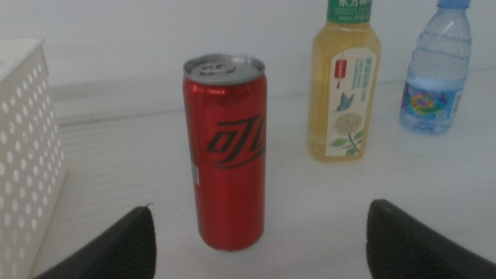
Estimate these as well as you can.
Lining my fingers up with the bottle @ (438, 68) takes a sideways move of 208 millimeters right.
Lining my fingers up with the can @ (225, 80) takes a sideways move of 17 millimeters left.
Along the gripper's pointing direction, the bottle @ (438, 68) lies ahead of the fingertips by 294 millimeters.
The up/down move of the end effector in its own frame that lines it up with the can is 30 millimeters up.
